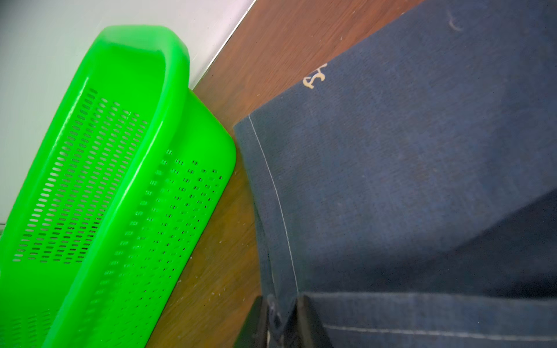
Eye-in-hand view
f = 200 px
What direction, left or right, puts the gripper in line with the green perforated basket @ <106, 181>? Left.
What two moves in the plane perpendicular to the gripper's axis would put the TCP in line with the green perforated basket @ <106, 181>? Left by 9.6 in and down by 1.6 in.
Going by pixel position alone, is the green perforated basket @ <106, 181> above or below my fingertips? Above.
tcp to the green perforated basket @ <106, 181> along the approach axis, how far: 7.2 in.
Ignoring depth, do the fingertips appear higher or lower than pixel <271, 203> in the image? Lower.
